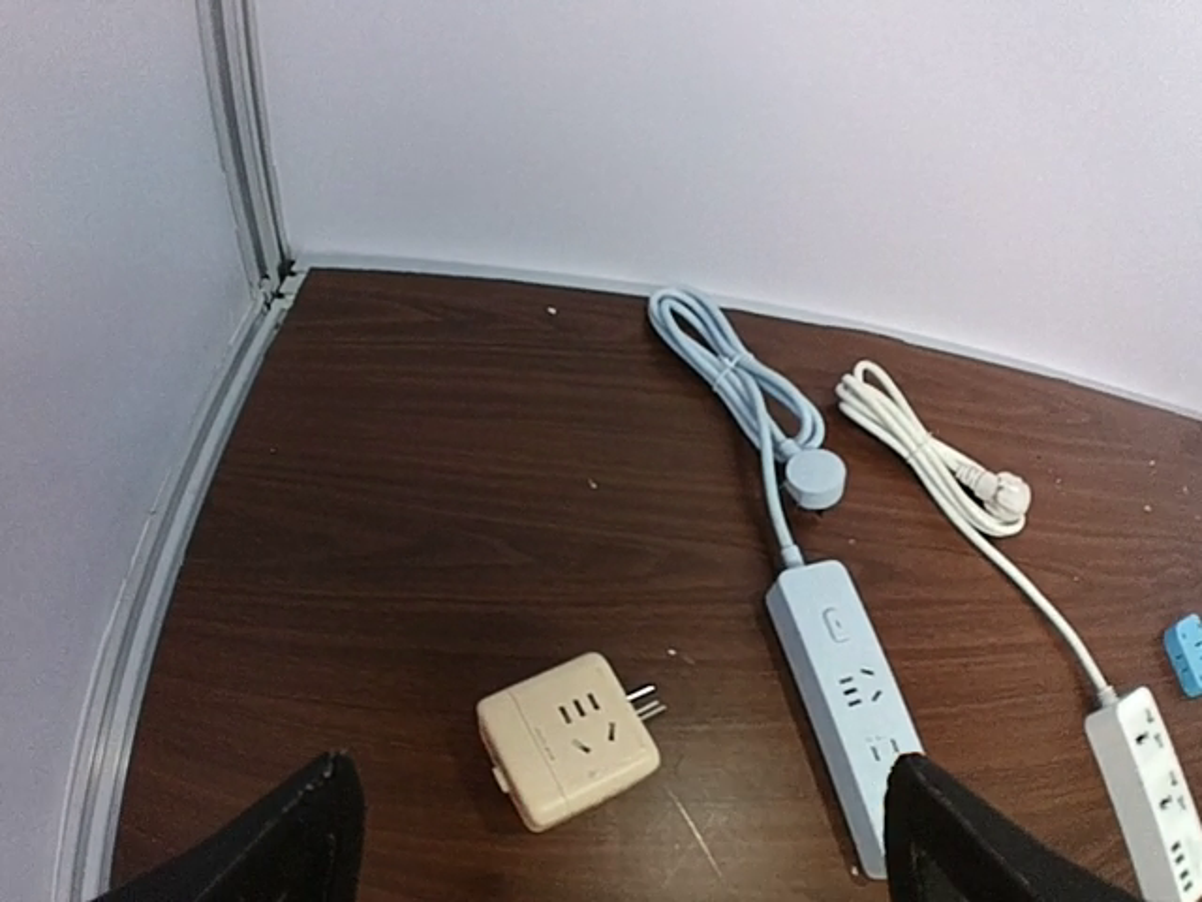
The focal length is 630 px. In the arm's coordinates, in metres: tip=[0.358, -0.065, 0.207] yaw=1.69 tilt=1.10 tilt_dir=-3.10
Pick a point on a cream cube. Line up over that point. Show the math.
Cream cube: pixel (568, 739)
Going straight down, the gripper lands at: (550, 858)
Error right in the picture: about 0.001 m
Error up in the picture: about 0.044 m
Picture right, in the arm's axes = (cos(yaw), sin(yaw)) = (cos(1.69), sin(1.69)) = (-0.119, 0.993)
Picture up, in the arm's axes = (-sin(yaw), cos(yaw)) = (-0.993, -0.119)
Move = error right * picture right + error up * picture up = 0.001 * (-0.119, 0.993) + 0.044 * (-0.993, -0.119) = (-0.044, -0.004) m
Goal = tip + move = (0.358, -0.065) + (-0.044, -0.004) = (0.314, -0.069) m
Distance to move = sqrt((-0.044)^2 + (-0.004)^2) = 0.044 m
Lined up before moving (within 0.02 m)? 0.044 >= 0.02, so no
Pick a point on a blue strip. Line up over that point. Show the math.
Blue strip: pixel (851, 705)
Going straight down, the gripper lands at: (550, 858)
Error right in the picture: about 0.145 m
Error up in the picture: about 0.071 m
Picture right, in the arm's axes = (cos(yaw), sin(yaw)) = (cos(1.69), sin(1.69)) = (-0.119, 0.993)
Picture up, in the arm's axes = (-sin(yaw), cos(yaw)) = (-0.993, -0.119)
Move = error right * picture right + error up * picture up = 0.145 * (-0.119, 0.993) + 0.071 * (-0.993, -0.119) = (-0.088, 0.136) m
Goal = tip + move = (0.358, -0.065) + (-0.088, 0.136) = (0.270, 0.071) m
Distance to move = sqrt((-0.088)^2 + 0.136^2) = 0.162 m
Lined up before moving (within 0.02 m)? 0.162 >= 0.02, so no
